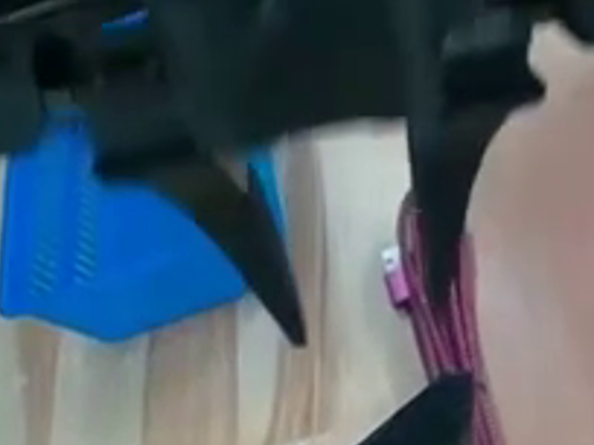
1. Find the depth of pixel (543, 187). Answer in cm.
39.0 cm
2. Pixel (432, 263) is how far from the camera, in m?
0.254 m
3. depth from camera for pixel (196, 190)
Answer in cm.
24.0 cm
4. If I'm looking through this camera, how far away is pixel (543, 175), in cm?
39.4 cm
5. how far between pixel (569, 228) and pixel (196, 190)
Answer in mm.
188 mm
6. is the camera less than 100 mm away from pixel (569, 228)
No
